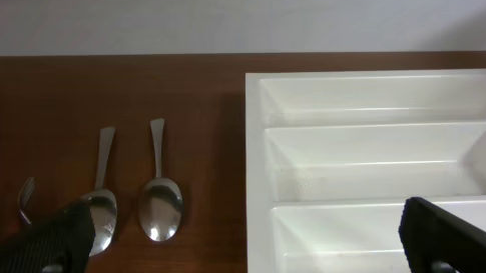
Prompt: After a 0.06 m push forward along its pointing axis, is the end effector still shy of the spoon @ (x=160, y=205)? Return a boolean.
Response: true

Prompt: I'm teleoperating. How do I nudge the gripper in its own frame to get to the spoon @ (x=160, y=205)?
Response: left 81 mm; down 144 mm; forward 154 mm

